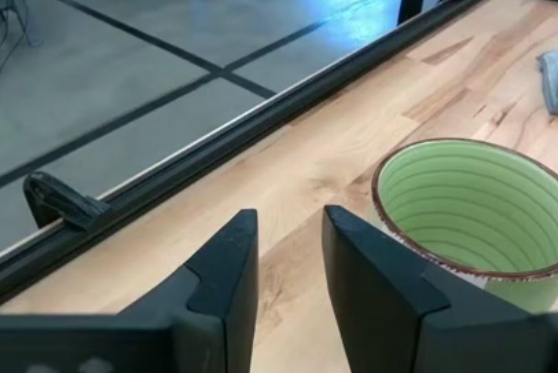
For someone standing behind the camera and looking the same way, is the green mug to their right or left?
right
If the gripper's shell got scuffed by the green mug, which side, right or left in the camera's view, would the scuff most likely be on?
right
